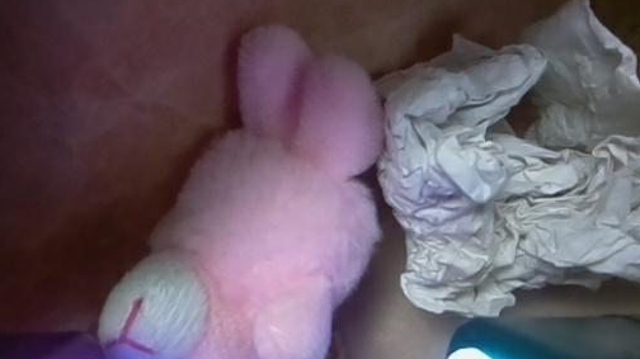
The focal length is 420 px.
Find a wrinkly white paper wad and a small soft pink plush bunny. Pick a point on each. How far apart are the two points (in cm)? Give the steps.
Wrinkly white paper wad: pixel (575, 202), depth: about 6.8 cm
Small soft pink plush bunny: pixel (268, 236), depth: about 7.3 cm
Offset across the image: about 5.2 cm
Depth offset = 7.3 - 6.8 = 0.5 cm
Distance = sqrt(offset across the image^2 + depth offset^2) = sqrt(5.2^2 + 0.5^2) = 5.2 cm
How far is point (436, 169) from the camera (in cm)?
6.4
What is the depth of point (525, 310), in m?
0.089
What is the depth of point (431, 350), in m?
0.092
